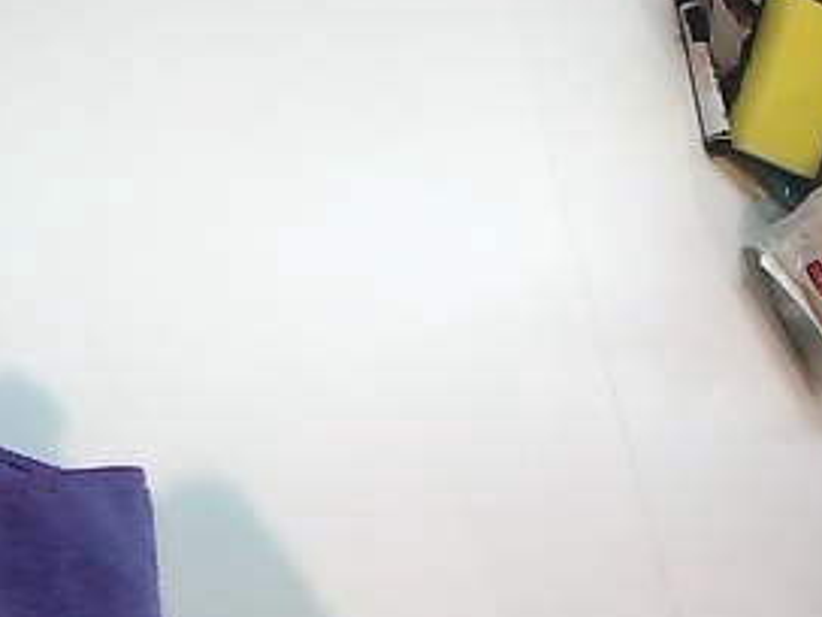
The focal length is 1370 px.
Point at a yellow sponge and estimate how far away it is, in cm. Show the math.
Position in the image: (808, 46)
Endpoints: (765, 159), (821, 3)
Size in the image = sqrt((821 - 765)^2 + (159 - 3)^2) = 166 px
True size ≈ 10.5 cm
Depth = focal length * true size / size in the image = 1370 * 10.5 / 166 = 86.7 cm
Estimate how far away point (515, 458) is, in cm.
56.4
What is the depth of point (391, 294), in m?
0.53
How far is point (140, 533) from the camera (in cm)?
35.6
